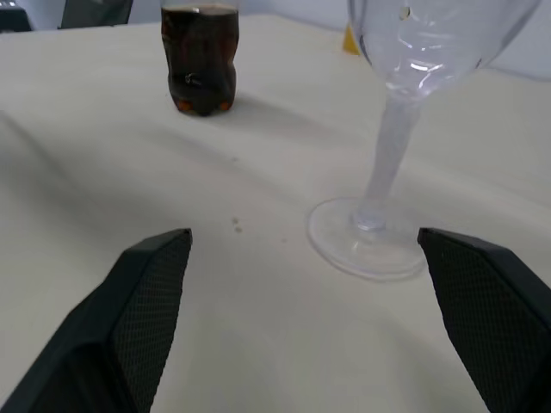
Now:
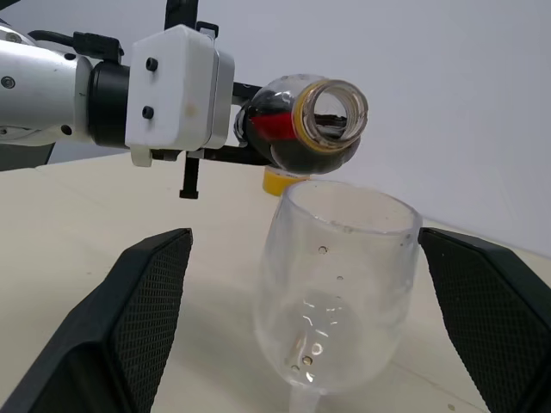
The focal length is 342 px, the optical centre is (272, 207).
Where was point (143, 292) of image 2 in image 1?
on the gripper
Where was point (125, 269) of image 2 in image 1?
on the gripper
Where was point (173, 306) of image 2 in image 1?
on the gripper
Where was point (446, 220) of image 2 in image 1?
out of view
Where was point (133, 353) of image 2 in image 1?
on the gripper
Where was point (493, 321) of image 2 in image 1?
on the gripper
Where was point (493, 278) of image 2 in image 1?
on the gripper
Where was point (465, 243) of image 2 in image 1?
on the gripper
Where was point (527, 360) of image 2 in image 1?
on the gripper
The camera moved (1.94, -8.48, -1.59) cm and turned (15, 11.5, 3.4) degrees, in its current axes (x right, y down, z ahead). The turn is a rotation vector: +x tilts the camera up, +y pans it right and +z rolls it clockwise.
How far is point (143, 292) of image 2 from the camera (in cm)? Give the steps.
Match in image 1: it moves with the camera, so can't triangulate
Depth by eye ≈ 6.8 cm
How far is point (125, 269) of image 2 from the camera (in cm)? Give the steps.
Match in image 1: it moves with the camera, so can't triangulate
Depth by eye ≈ 7.0 cm
